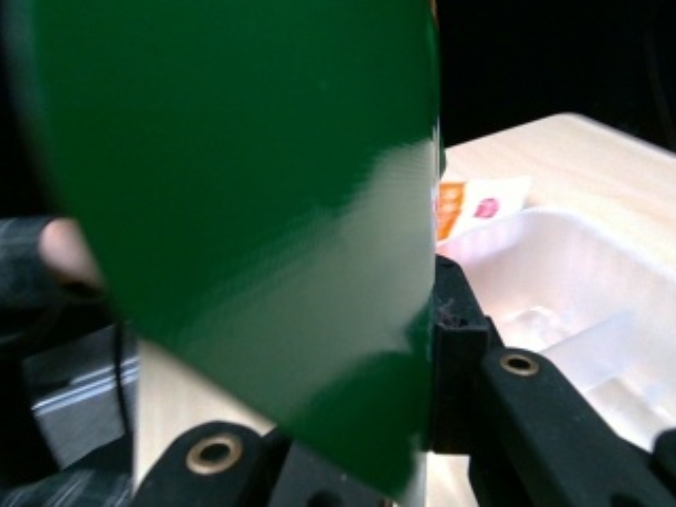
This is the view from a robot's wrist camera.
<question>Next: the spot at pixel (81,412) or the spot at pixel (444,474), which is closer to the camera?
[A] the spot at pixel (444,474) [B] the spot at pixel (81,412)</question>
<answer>A</answer>
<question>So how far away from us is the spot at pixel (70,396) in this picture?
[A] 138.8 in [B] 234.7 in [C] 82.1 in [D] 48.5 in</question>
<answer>D</answer>
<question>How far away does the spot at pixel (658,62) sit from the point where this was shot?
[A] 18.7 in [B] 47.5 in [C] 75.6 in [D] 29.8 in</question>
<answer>B</answer>
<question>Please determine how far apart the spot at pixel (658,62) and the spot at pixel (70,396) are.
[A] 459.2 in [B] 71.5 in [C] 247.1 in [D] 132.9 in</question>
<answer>B</answer>
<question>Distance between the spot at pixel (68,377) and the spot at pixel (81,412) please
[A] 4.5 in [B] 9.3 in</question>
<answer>A</answer>
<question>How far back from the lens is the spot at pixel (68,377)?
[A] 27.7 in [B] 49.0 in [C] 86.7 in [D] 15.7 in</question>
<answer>B</answer>
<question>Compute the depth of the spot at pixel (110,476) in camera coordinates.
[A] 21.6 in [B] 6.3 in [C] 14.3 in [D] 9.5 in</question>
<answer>C</answer>
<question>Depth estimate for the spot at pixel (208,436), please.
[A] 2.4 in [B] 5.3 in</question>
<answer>A</answer>
